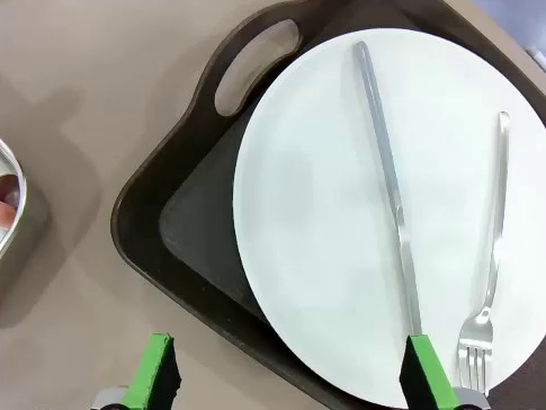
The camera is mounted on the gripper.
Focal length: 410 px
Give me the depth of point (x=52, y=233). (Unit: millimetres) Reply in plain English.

Approximately 227 millimeters.

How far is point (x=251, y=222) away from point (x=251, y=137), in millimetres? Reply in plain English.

They're about 48 millimeters apart.

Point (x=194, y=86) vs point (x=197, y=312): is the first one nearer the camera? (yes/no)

No.

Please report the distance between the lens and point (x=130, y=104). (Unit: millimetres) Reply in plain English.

Estimated at 249 millimeters.

